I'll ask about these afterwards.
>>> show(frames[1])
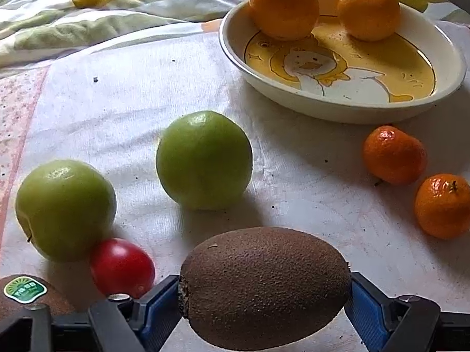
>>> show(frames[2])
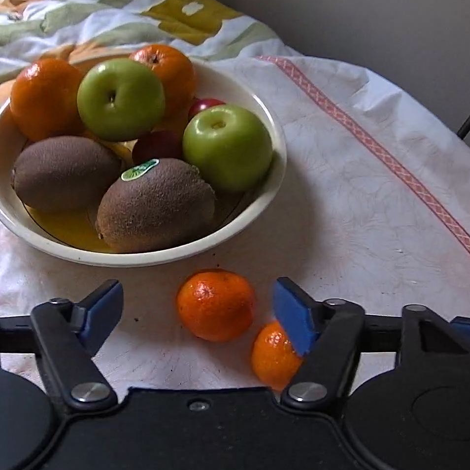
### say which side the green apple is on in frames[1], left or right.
left

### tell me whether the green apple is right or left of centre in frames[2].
left

